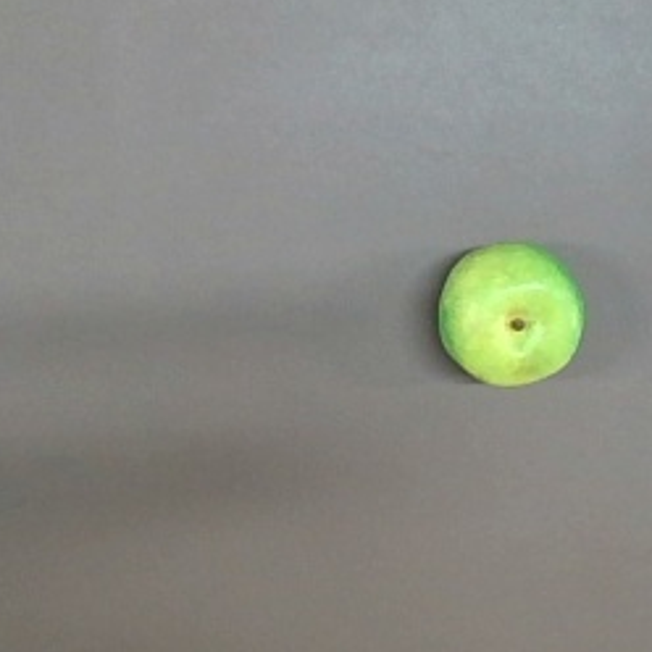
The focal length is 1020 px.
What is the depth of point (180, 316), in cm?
63.0
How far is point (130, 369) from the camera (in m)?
0.636
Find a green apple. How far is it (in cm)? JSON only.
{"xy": [508, 314], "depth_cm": 56.0}
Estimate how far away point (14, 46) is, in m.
0.604
